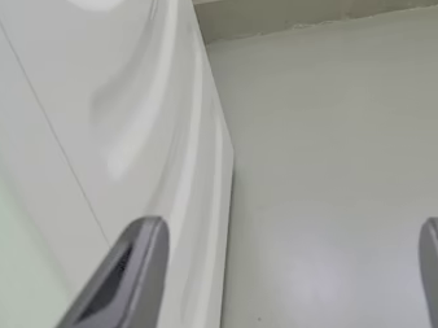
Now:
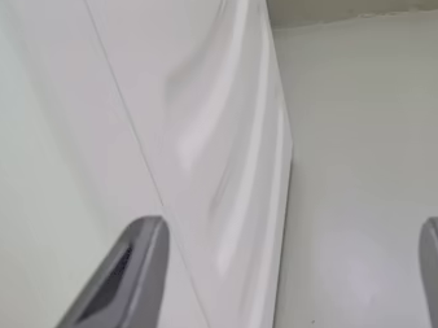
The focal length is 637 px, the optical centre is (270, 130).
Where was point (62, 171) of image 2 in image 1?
out of view
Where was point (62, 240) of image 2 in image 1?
out of view
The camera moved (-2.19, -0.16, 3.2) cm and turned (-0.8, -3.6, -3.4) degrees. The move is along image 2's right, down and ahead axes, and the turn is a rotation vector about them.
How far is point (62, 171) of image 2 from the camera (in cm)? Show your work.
Same point in image 1: out of view, so can't triangulate
Depth ≈ 24.4 cm
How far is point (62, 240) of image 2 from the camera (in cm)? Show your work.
Same point in image 1: out of view, so can't triangulate
Depth ≈ 26.8 cm
